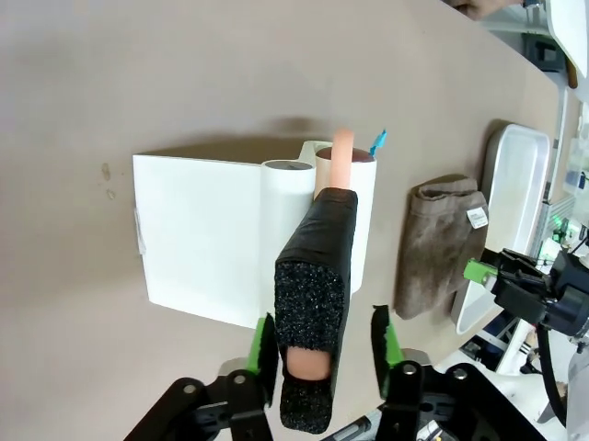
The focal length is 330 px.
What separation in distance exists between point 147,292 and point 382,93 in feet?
0.825

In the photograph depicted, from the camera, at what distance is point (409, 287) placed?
376mm

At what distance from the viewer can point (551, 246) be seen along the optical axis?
56.78 inches

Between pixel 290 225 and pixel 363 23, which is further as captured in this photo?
pixel 363 23

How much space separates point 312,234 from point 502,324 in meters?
2.308

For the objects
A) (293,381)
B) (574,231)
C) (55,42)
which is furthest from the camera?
(574,231)

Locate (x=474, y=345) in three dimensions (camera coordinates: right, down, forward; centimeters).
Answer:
(123.7, 83.2, 197.3)

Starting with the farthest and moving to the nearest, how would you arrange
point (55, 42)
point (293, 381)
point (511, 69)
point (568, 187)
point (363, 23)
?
1. point (568, 187)
2. point (511, 69)
3. point (363, 23)
4. point (55, 42)
5. point (293, 381)

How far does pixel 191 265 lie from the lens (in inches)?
7.65

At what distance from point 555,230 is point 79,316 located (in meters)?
2.276

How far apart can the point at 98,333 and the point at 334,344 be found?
0.630ft

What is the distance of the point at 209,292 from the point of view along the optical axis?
19.7 centimetres

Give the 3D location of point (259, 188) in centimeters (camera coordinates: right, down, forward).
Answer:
(-1.7, -1.8, 16.4)

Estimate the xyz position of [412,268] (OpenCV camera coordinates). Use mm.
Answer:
(135, 49, 364)

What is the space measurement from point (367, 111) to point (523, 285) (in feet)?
0.872

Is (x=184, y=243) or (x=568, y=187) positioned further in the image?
(x=568, y=187)

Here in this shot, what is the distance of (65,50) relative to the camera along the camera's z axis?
0.137 metres

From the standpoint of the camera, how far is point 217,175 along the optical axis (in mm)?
171

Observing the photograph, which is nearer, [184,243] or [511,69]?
[184,243]

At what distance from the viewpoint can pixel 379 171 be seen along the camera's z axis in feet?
0.995

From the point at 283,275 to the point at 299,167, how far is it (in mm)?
73

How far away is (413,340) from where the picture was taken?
18.57 inches

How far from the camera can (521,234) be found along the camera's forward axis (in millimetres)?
614
